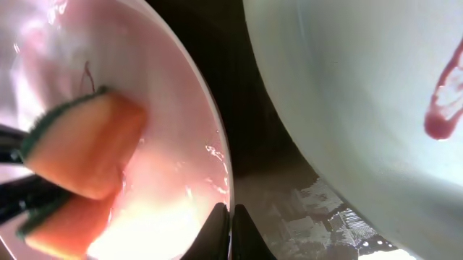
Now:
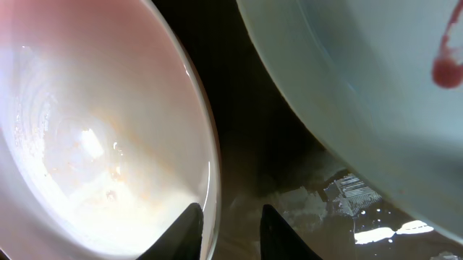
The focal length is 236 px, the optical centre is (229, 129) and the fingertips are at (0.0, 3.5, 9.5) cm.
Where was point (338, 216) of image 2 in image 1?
[341, 245]
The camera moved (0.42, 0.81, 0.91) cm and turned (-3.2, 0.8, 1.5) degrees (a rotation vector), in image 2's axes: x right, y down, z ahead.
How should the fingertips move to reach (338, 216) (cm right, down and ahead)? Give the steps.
Match in image 1: (341, 245)
Lens distortion: small
Without the rotation = (341, 245) rotated by (3.2, -0.8, -1.5) degrees = (337, 226)
Parallax in y = 226 - 216 = 10 px
Pixels from centre = 226 - 129 = 97 px
Depth = (focal length × move down - pixels from centre × move ahead) / parallax = (236 × 0.81 - 97 × 0.91) / 10 = (191.16 - 88.27) / 10 = 102.89 / 10 = 10.3 cm
Right of the camera = (x - centre x) × depth / focal length = (338 - 229) × 10.3 / 236 = 4.8 cm
Down from the camera = (y - centre y) × depth / focal length = (216 - 129) × 10.3 / 236 = 3.8 cm
Offset = (right, down, depth) - fingertips = (4.8, 3.8, 10.3) - (0.0, 3.5, 9.5) = (4.8, 0.3, 0.8) cm
Between the fingers? maybe
